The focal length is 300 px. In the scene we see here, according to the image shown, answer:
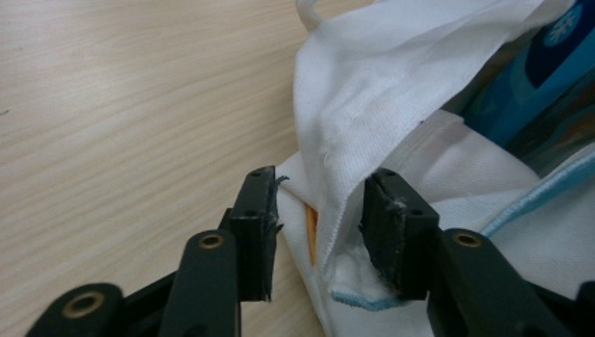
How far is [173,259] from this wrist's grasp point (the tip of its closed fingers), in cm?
8.4

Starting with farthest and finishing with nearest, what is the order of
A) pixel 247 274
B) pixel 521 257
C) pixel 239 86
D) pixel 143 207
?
pixel 239 86, pixel 143 207, pixel 521 257, pixel 247 274

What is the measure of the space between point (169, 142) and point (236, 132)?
4.1 centimetres

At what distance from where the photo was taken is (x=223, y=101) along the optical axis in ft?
0.69

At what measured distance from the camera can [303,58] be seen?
170 millimetres

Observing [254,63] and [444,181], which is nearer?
[444,181]

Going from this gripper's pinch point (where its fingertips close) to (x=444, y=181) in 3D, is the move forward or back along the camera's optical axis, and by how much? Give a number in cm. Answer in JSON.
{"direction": "forward", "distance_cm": 4.7}

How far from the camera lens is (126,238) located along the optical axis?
146mm

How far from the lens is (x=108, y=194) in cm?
15.6

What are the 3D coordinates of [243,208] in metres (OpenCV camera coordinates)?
(-0.014, 0.011, 0.080)

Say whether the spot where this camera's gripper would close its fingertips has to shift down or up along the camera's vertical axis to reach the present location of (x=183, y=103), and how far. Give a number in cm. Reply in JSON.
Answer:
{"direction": "up", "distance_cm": 5.0}

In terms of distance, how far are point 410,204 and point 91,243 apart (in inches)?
5.60

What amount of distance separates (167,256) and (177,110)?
0.320 ft

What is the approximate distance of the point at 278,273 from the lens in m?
0.15

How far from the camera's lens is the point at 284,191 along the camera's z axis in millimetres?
165

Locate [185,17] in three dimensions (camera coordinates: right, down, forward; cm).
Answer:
(-9.4, -12.9, 25.9)

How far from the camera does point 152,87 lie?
0.673 feet

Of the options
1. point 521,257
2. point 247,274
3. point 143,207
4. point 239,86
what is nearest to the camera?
point 247,274

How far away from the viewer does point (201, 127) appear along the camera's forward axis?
0.634 ft

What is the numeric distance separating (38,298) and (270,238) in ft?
0.37

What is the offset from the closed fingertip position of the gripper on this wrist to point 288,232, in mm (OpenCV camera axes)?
(-14, 25, 38)

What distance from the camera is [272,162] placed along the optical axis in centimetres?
18.8

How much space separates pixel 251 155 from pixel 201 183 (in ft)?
0.12

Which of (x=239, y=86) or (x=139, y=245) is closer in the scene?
(x=139, y=245)

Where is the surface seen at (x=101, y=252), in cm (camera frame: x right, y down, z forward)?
(-9.0, 3.9, 14.0)

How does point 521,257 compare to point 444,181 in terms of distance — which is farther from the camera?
point 444,181

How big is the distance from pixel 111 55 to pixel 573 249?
0.922ft
